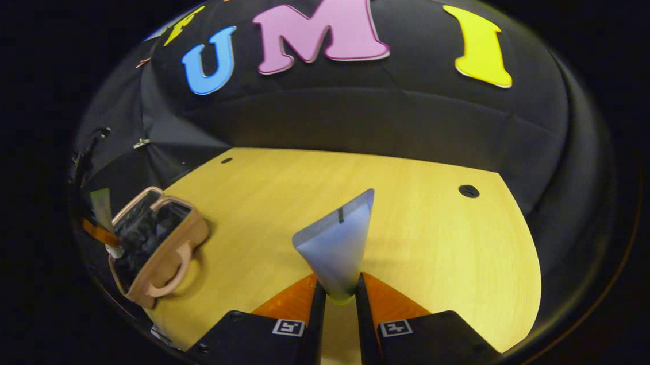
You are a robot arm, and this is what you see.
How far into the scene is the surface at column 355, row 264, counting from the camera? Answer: 9.2 centimeters
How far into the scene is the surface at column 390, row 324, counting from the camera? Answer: 5.6 centimeters
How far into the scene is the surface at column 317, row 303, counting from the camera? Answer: 8.8 centimeters
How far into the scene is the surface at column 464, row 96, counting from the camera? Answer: 30.5 centimeters
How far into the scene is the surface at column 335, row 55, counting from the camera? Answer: 35.5 centimeters
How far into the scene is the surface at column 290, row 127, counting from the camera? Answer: 59.9 centimeters
